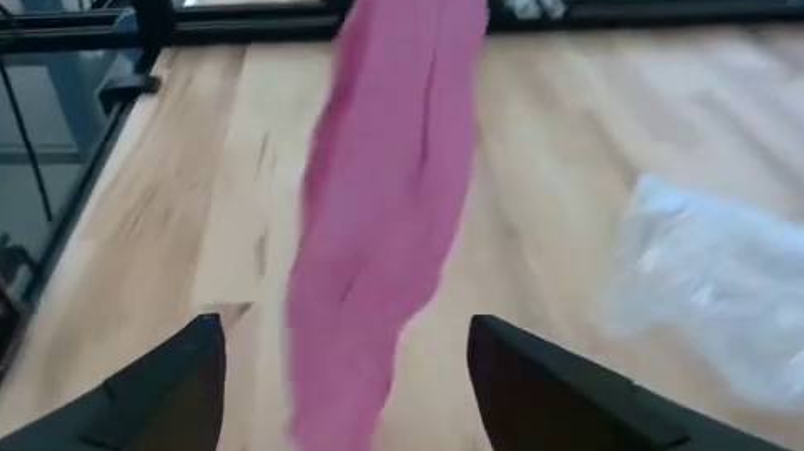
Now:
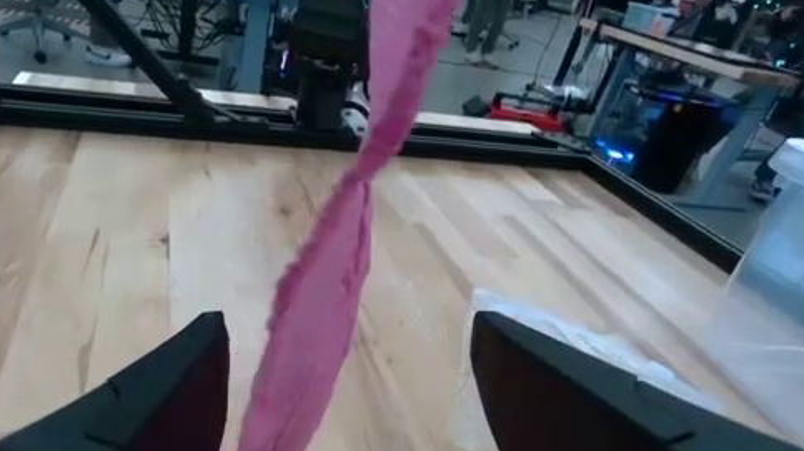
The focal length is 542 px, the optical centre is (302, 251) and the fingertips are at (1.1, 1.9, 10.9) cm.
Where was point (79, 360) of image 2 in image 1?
[258, 247]
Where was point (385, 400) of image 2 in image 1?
[530, 287]
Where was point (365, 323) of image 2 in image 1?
[513, 216]
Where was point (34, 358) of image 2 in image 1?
[223, 247]
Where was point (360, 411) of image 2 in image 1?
[499, 300]
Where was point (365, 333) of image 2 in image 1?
[513, 225]
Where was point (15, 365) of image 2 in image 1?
[209, 254]
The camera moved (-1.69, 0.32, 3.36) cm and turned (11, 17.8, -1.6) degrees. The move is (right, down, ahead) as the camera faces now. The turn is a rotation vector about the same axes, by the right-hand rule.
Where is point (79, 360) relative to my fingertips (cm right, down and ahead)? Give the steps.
Same point in image 1: (258, 247)
Lens distortion: small
Without the rotation = (258, 247) rotated by (-11, -17.8, 1.6) degrees = (74, 353)
Disparity in y = 353 - 360 = -7 px, too small to triangulate
Estimated depth ≈ 29.9 cm
Right of the camera = (x - centre x) · depth / focal length = (79 - 302) · 29.9 / 542 = -12.3 cm
Down from the camera = (y - centre y) · depth / focal length = (360 - 251) · 29.9 / 542 = 6.0 cm
Offset = (right, down, depth) - fingertips = (-12.3, 6.0, 29.9) - (1.1, 1.9, 10.9) = (-13.4, 4.1, 19.0) cm
Between the fingers? no
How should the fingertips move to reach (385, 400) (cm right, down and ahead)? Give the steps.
Same point in image 1: (530, 287)
Lens distortion: small
Without the rotation = (530, 287) rotated by (-11, -17.8, 1.6) degrees = (351, 392)
Disparity in x = 351 - 385 = -34 px
Pixels from centre = 351 - 302 = 49 px
Depth = (focal length · move right - pixels from centre · move ahead) / disparity = (542 · (-1.69) - 49 · 3.36) / (-34) = (-915.98 - 164.64) / (-34) = -1080.62 / (-34) = 31.8 cm
Right of the camera = (x - centre x) · depth / focal length = (385 - 302) · 31.8 / 542 = 4.9 cm
Down from the camera = (y - centre y) · depth / focal length = (400 - 251) · 31.8 / 542 = 8.7 cm
Offset = (right, down, depth) - fingertips = (4.9, 8.7, 31.8) - (1.1, 1.9, 10.9) = (3.8, 6.8, 20.9) cm
Between the fingers? no
